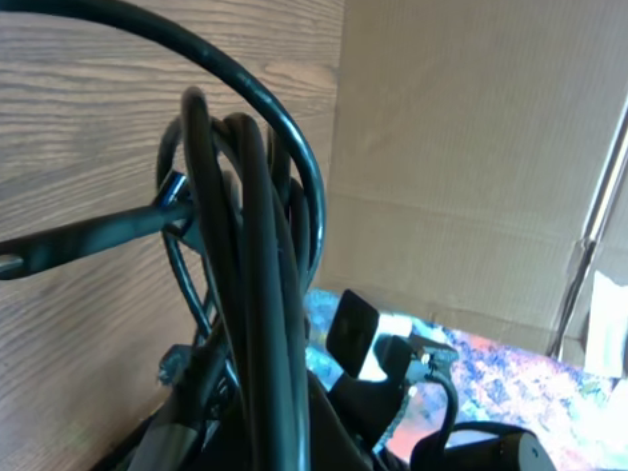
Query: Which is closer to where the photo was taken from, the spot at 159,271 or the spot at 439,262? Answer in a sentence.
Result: That's the spot at 159,271.
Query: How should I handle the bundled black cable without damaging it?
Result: Hold it gently around the whole bundle and avoid pulling or sharply bending it.
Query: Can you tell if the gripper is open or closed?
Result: No, it isn't clear
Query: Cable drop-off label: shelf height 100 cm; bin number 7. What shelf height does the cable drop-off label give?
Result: 100 cm
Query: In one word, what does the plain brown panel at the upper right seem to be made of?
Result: Cardboard
